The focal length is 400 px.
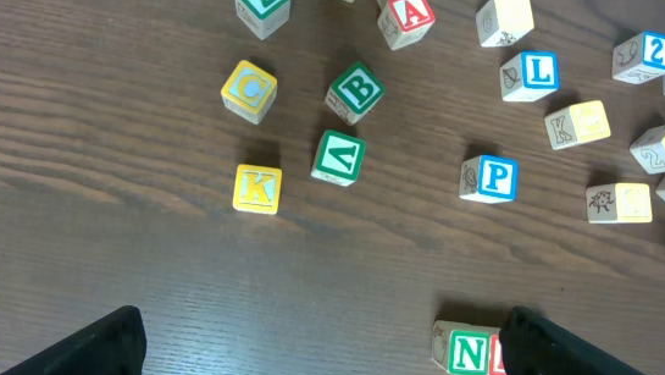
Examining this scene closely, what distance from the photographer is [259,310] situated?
0.937 feet

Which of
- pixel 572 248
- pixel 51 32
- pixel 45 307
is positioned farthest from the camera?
pixel 572 248

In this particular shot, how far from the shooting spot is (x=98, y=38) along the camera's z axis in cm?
28.9

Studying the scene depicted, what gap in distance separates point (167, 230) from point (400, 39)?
226mm

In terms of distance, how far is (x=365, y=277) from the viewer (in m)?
0.301

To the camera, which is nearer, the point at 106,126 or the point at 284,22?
the point at 106,126

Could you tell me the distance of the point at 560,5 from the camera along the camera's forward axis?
1.171ft

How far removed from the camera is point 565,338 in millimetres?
76

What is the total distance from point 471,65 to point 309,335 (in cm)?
25.4

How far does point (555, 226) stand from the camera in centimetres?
33.1

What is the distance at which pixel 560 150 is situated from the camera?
1.115 feet

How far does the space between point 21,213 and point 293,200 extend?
0.191 m

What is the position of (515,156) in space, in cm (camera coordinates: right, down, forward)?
(15.1, -2.5, 33.3)

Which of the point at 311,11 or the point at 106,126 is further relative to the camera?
the point at 311,11

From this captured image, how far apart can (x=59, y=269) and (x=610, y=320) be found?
427 millimetres

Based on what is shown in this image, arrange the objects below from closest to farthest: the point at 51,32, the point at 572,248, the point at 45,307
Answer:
1. the point at 45,307
2. the point at 51,32
3. the point at 572,248

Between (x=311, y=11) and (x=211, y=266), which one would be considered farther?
(x=311, y=11)

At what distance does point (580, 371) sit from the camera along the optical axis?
6.9cm

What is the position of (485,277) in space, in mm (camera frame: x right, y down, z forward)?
(120, 71, 316)

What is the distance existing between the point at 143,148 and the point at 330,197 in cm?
14.2

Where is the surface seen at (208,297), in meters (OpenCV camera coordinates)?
(-0.090, 0.079, 0.281)

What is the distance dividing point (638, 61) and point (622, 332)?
0.733 feet

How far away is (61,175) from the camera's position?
27.4 centimetres
